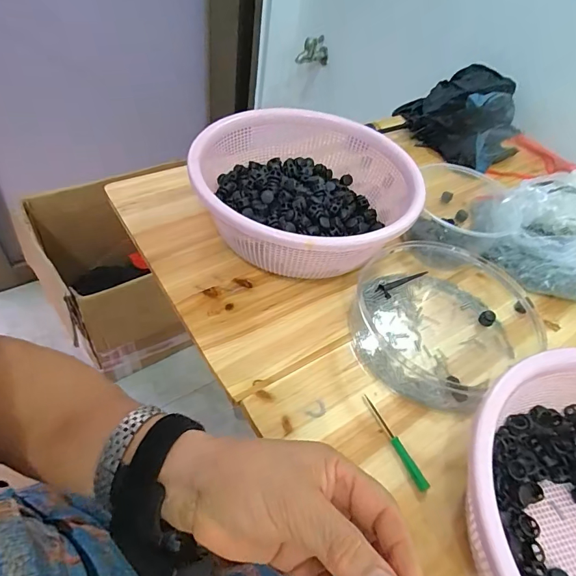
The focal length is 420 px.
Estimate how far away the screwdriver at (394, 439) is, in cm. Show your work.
Opposite edges: (365, 394), (426, 491)
Real size across the line of sight ≈ 10.7 cm
Apparent size = sqrt((426 - 365)^2 + (491 - 394)^2) = 115 px
Depth = focal length * real size / apparent size = 420 * 10.7 / 115 = 39.1 cm
